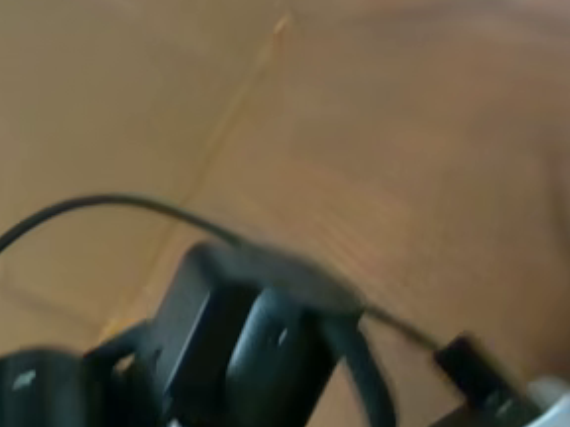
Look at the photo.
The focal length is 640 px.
Prompt: Which is farther out, the spot at (470,256) or the spot at (238,163)? Answer in a sentence.
Response: When the spot at (470,256) and the spot at (238,163) are compared by camera distance, the farther is the spot at (238,163).

Prompt: Which is farther out, the spot at (2,131) or the spot at (347,157)? Answer in a sentence.
Response: When the spot at (2,131) and the spot at (347,157) are compared by camera distance, the farther is the spot at (2,131).

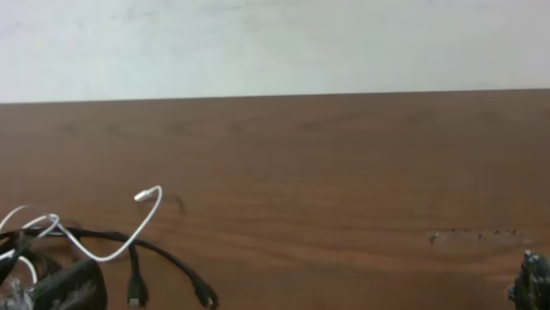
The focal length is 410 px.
Prompt: Which is farther out, the spot at (534,300) or the spot at (71,175)? Answer in a sentence.
Response: When the spot at (534,300) and the spot at (71,175) are compared by camera distance, the farther is the spot at (71,175).

Prompt: Which is farther out, the spot at (235,61) or the spot at (251,198)? Answer in a sentence.
Response: When the spot at (235,61) and the spot at (251,198) are compared by camera distance, the farther is the spot at (235,61).

